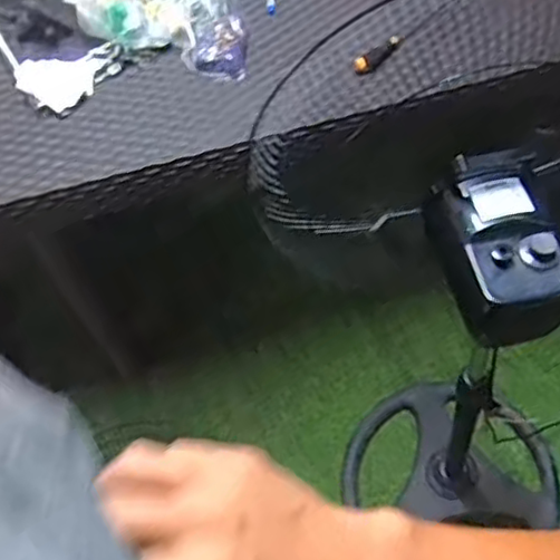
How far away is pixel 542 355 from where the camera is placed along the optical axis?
4.795 ft

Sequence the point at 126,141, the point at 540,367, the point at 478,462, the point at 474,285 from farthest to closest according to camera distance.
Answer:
1. the point at 540,367
2. the point at 478,462
3. the point at 126,141
4. the point at 474,285

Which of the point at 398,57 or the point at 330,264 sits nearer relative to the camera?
the point at 398,57

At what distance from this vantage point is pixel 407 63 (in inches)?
40.32

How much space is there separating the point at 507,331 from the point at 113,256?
1.01 metres

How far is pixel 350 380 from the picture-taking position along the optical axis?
1501 millimetres

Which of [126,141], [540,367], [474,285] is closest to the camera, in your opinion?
[474,285]

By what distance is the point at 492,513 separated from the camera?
1.27m

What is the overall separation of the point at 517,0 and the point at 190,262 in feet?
2.61

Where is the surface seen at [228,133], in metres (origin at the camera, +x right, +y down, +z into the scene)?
(-0.068, -0.197, 0.974)

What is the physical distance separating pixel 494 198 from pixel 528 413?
35.07 inches

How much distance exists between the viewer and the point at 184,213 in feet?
4.87

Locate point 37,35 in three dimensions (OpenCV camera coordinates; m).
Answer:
(-0.343, -0.348, 1.056)

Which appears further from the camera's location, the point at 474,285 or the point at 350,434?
the point at 350,434

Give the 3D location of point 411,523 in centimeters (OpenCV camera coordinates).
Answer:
(6.1, 11.3, 33.4)

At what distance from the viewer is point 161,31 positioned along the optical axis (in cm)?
102.6

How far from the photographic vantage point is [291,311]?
1536mm

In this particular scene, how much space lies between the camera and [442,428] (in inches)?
53.98

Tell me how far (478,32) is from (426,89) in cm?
19.3

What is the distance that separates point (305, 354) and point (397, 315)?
211 millimetres

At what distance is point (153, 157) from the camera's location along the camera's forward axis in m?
0.94

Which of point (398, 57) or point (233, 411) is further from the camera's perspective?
point (233, 411)

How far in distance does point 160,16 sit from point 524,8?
1.852 ft
